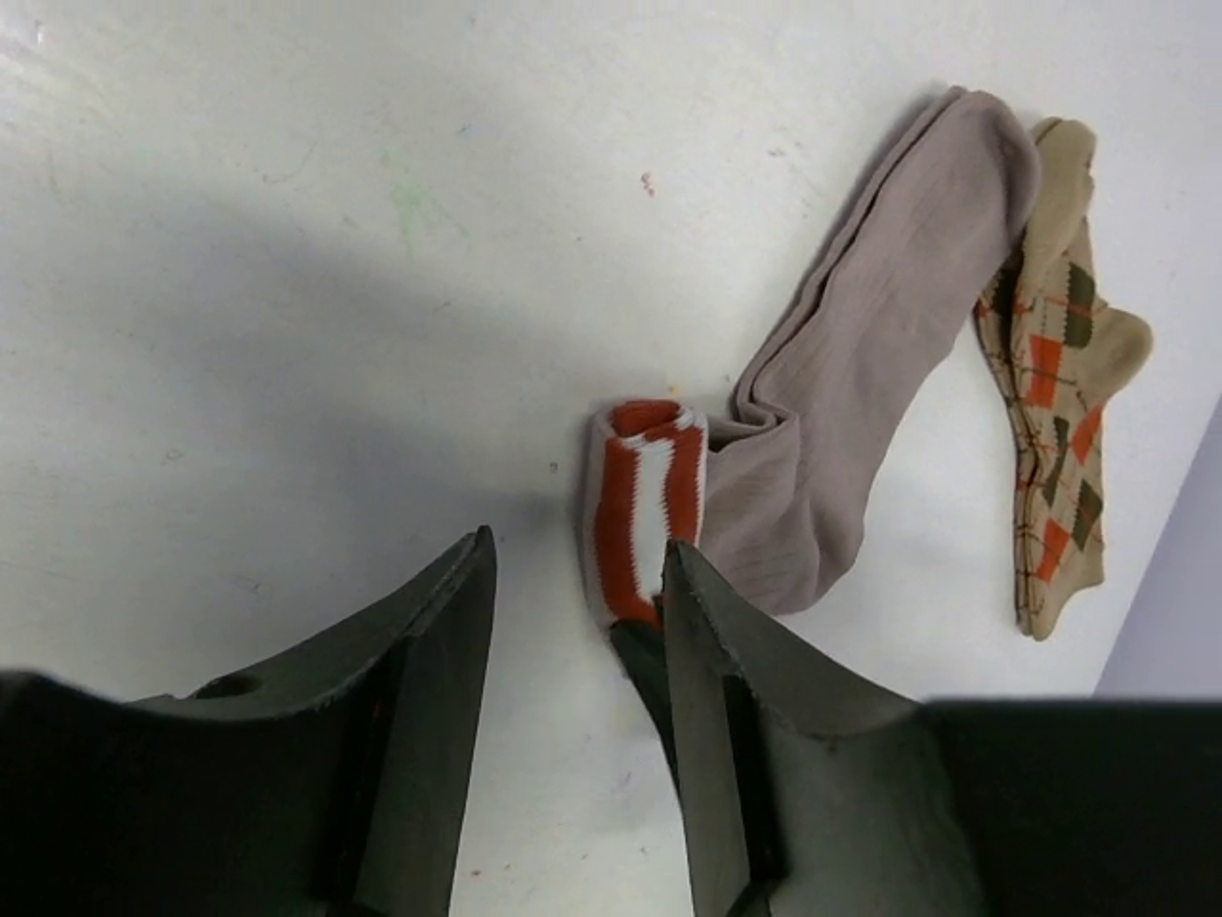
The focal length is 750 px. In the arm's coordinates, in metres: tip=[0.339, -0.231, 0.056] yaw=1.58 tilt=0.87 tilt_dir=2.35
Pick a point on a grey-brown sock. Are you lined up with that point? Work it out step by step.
Grey-brown sock: pixel (858, 381)
Where the gripper would land, going straight down: (466, 490)
Error right in the picture ≈ 0.156 m
Error up in the picture ≈ 0.008 m
Picture right, in the arm's axes = (cos(yaw), sin(yaw)) = (cos(1.58), sin(1.58)) = (-0.009, 1.000)
Picture up, in the arm's axes = (-sin(yaw), cos(yaw)) = (-1.000, -0.009)
Move = error right × picture right + error up × picture up = 0.156 × (-0.009, 1.000) + 0.008 × (-1.000, -0.009) = (-0.009, 0.156) m
New position = tip + move = (0.339, -0.231) + (-0.009, 0.156) = (0.330, -0.075) m
Distance to move = √((-0.009)² + 0.156²) = 0.156 m
Lined up (within 0.02 m)? 0.156 ≥ 0.02, so no
